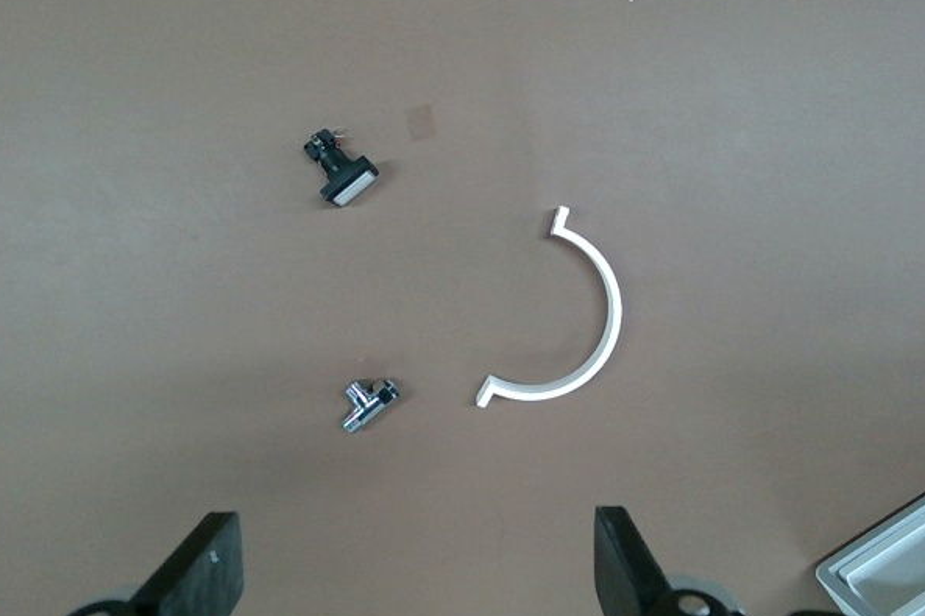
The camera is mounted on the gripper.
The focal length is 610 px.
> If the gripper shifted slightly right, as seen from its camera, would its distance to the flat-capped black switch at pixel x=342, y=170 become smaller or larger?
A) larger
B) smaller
A
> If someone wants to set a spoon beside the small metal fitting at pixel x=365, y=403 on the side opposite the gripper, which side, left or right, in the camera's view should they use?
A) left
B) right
A
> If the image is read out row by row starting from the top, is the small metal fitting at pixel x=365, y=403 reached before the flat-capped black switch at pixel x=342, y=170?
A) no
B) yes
A
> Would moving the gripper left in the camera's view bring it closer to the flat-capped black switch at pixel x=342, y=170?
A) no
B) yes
B
